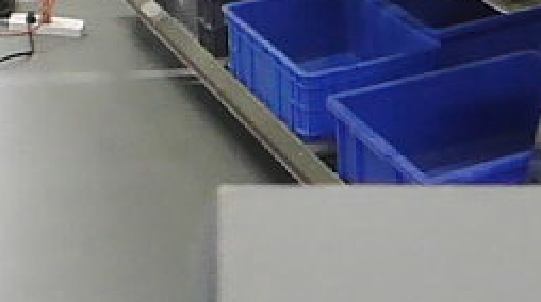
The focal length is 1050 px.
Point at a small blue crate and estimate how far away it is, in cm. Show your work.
Location: (309, 45)
Edges: (252, 90), (381, 0)
Span in pixels = sqrt((381 - 252)^2 + (90 - 0)^2) = 157 px
Actual span: about 36.0 cm
Depth = focal length * actual span / span in pixels = 1050 * 36.0 / 157 = 240.8 cm
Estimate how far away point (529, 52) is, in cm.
207.3
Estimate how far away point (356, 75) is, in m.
2.041
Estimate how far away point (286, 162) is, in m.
2.171
